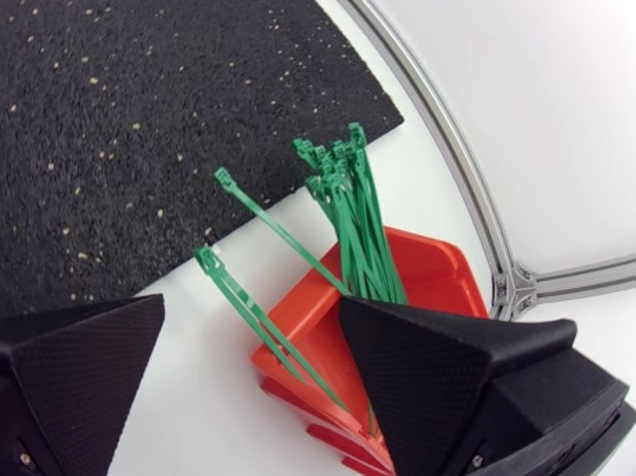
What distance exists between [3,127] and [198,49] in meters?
0.188

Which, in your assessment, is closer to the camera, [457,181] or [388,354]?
[388,354]

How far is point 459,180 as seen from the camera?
0.478 m

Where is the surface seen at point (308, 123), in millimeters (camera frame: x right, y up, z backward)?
(-7, 112, -296)

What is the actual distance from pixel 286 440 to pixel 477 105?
51.3 centimetres

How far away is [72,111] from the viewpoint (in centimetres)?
16.8

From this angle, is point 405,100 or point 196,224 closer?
point 196,224

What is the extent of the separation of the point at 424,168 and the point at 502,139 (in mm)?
159

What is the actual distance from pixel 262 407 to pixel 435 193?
35.5 centimetres

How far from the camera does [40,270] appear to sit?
14.5cm

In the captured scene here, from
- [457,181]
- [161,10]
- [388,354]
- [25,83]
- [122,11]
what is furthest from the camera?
[457,181]

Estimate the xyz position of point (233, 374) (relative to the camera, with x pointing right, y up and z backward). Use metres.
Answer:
(-0.062, -0.108, -0.225)

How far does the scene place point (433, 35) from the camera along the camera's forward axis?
0.404 metres

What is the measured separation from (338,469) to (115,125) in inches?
15.16

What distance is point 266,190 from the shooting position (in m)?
0.256

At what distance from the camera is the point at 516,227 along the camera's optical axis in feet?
1.582

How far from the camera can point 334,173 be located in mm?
203

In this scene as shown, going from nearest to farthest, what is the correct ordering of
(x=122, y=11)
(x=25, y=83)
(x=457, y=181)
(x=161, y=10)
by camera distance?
(x=25, y=83), (x=122, y=11), (x=161, y=10), (x=457, y=181)

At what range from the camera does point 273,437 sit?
0.235m

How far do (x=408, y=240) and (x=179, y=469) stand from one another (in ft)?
0.827

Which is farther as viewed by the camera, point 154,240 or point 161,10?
point 161,10

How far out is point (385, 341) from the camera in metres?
0.079

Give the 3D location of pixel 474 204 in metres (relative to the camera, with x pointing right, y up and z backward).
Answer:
(0.267, 0.052, -0.484)
